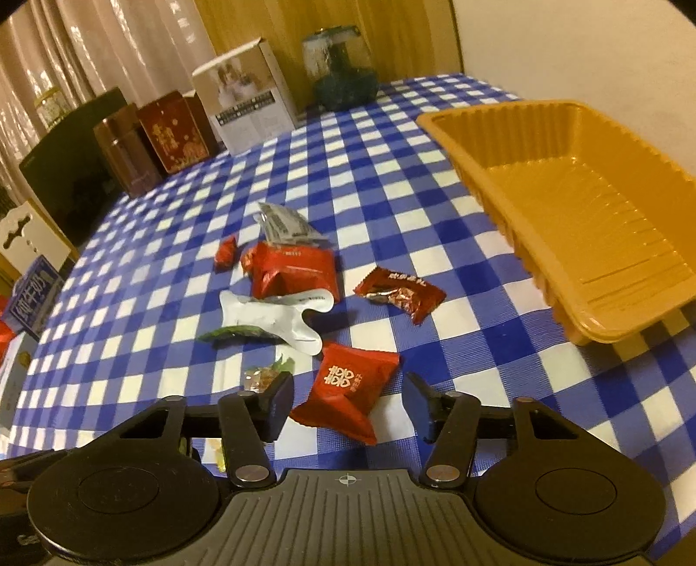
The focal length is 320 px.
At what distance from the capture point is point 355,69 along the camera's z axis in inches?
18.96

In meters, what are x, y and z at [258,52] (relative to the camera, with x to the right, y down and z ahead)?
(-0.144, -0.408, 0.406)

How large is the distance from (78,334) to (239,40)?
1.990ft

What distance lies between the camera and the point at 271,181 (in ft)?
1.36

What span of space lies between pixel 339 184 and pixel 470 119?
0.541 ft

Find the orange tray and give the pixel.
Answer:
(583, 335)

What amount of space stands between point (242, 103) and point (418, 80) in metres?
0.38

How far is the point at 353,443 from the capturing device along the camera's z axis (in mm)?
169

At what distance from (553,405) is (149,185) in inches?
29.05

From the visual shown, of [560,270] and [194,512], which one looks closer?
[194,512]

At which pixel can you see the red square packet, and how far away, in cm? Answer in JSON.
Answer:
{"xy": [348, 399], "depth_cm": 16.0}

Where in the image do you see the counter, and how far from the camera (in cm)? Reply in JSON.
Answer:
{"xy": [457, 314], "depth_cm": 20.6}

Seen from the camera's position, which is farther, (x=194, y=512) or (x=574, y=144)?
(x=574, y=144)

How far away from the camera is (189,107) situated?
48.7cm

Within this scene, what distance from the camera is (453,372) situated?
0.18 meters

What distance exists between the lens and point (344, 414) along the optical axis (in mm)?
156

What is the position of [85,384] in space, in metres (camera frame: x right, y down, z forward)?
(-0.281, 0.090, 0.259)

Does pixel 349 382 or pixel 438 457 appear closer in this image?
pixel 438 457

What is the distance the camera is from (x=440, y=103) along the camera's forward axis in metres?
0.46

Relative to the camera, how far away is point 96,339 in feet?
0.99
